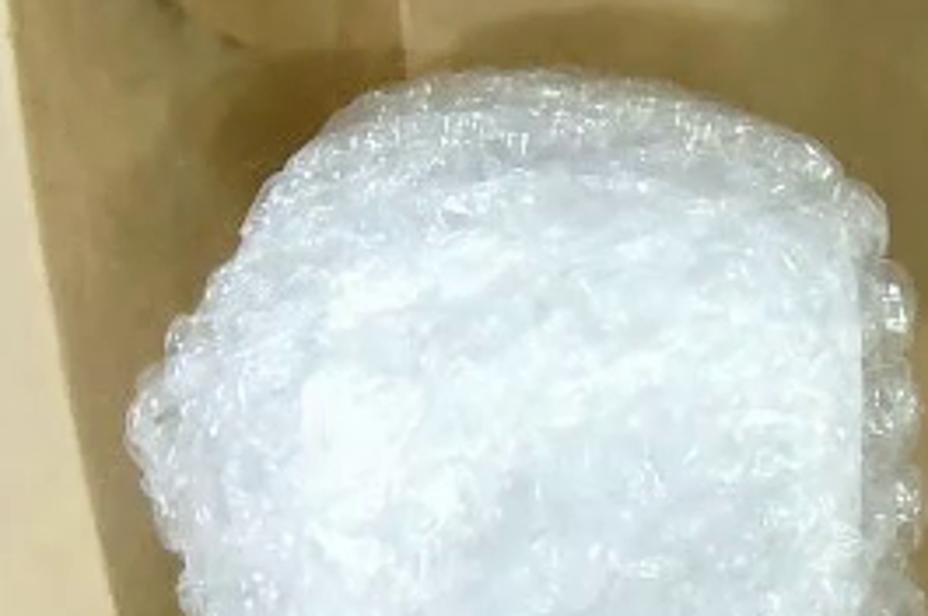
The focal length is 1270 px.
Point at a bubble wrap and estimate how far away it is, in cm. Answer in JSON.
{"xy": [527, 425], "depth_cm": 9.8}
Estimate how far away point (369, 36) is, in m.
0.185
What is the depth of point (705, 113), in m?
0.116
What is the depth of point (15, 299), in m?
0.127
